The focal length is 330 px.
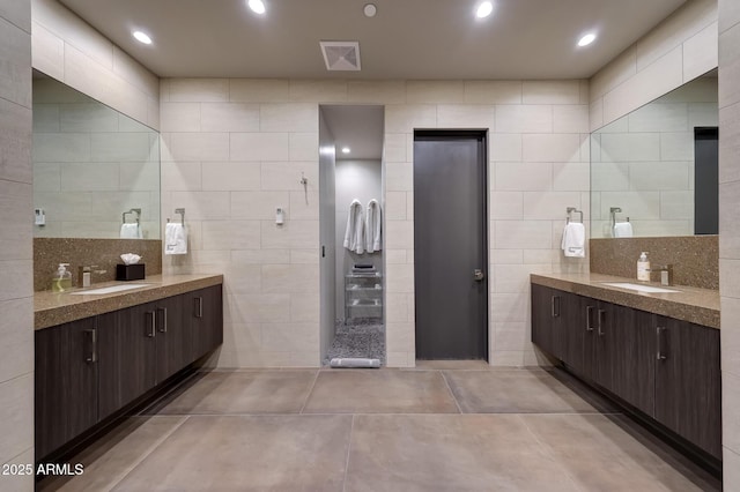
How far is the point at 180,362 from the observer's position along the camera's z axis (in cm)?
245

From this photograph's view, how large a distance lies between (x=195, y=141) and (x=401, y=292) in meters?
2.38

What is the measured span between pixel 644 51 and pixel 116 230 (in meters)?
4.30

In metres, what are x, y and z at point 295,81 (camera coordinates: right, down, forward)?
(-0.70, -1.54, 3.12)

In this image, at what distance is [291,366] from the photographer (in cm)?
309

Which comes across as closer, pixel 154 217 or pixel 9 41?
pixel 9 41

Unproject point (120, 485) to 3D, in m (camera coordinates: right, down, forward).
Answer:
(-1.18, 1.13, 1.57)

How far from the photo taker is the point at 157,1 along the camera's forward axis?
212cm

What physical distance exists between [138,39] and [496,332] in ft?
12.6

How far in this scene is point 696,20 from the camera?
6.93ft

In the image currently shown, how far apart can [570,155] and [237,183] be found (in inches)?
124

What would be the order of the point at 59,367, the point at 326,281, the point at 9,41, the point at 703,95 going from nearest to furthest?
the point at 9,41
the point at 59,367
the point at 703,95
the point at 326,281

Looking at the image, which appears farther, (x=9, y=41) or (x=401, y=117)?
(x=401, y=117)

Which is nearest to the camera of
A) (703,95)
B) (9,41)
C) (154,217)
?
(9,41)

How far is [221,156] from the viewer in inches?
122

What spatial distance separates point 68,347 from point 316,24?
2.41 metres

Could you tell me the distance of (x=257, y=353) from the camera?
3092 mm

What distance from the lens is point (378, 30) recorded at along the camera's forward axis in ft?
7.85

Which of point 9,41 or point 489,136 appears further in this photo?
point 489,136

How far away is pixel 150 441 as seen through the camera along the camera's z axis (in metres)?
1.93

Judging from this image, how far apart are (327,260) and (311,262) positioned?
0.54 m

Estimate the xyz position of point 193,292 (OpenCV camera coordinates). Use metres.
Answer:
(-1.40, 0.37, 2.63)

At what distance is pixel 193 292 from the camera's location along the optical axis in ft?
8.64
